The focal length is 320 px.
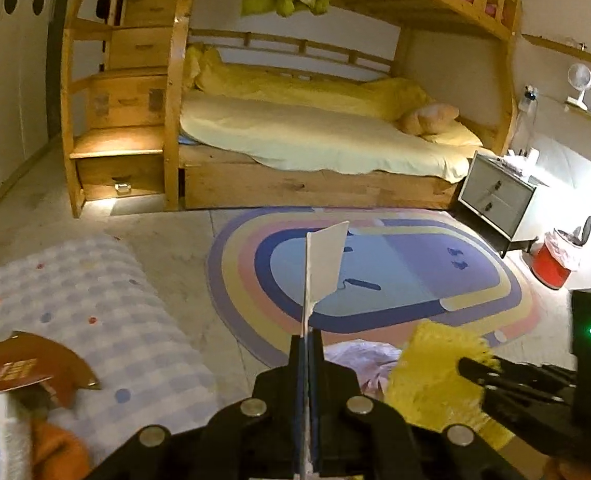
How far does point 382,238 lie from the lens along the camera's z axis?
52.88 inches

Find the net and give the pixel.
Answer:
(435, 359)

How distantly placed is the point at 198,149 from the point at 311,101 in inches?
47.95

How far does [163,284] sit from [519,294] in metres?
1.446

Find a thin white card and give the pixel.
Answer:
(326, 260)

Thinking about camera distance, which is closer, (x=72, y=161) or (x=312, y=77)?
(x=72, y=161)

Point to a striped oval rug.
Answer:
[383,271]

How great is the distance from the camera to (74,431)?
0.548ft

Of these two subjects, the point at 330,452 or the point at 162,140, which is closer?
the point at 330,452

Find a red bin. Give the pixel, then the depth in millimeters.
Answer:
[551,263], 1251 millimeters

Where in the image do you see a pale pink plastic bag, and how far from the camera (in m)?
(357, 359), 0.502 m

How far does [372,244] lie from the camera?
4.212ft

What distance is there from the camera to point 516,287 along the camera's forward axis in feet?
4.000

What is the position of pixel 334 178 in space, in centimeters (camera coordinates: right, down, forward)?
(17.2, -27.7, 140.7)

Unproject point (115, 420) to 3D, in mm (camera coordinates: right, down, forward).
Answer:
(-140, 134, 187)

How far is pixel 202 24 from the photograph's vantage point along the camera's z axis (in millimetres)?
1965

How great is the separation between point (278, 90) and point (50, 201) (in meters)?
1.558

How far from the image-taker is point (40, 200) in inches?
47.63

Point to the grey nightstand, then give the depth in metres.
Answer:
(497,195), 1.425 metres

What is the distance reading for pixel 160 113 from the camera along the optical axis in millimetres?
1344

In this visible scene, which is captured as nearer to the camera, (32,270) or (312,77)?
(32,270)

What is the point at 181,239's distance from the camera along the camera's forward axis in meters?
1.113

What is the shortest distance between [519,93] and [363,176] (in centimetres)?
126.8
